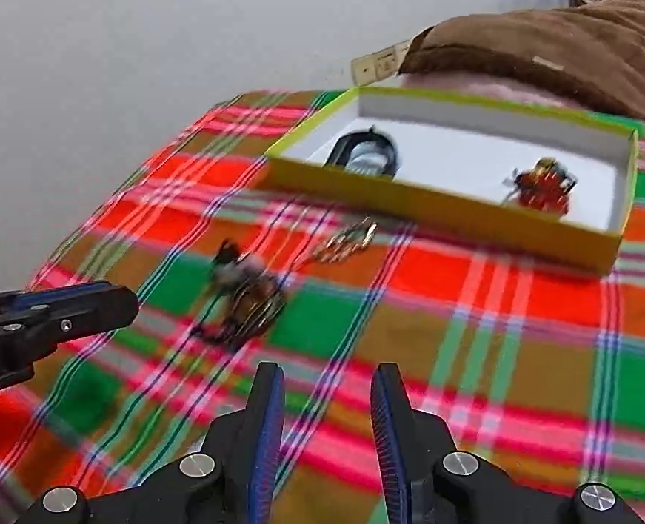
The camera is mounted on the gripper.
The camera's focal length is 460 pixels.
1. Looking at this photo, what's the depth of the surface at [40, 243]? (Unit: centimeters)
~88.2 cm
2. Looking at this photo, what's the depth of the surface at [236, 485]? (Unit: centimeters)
~7.6 cm
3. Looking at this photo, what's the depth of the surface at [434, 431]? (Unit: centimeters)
~9.1 cm
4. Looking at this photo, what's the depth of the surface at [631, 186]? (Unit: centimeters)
~25.2 cm
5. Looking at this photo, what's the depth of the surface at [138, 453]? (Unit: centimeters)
~21.7 cm
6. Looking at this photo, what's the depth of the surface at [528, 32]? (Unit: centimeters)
~51.7 cm
